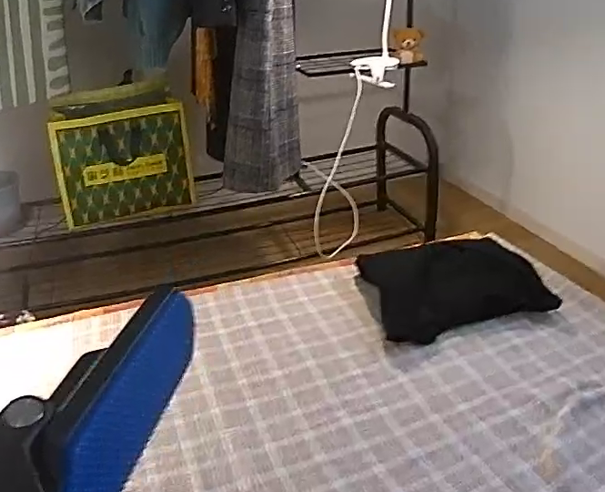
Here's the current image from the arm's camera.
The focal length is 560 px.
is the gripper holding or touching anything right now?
No, nothing can be seen in its grip or against the visible finger.

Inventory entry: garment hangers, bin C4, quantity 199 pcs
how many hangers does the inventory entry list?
It lists 199 pcs.

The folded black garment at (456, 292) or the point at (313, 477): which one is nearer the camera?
That would be the point at (313, 477).

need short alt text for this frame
Robot gripper over a checked bed cover near a clothes rack

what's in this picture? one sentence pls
A blue-padded gripper finger is over a checked cloth with a dark bundle of fabric on it, and behind that is a metal rack with hanging clothes, a green and yellow bag and a small teddy bear.

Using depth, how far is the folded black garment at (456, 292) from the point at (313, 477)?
Roughly 14.7 inches in a straight line.

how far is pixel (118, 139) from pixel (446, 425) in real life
approx 38.1 inches

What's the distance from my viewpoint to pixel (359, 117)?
74.7 inches from the camera.

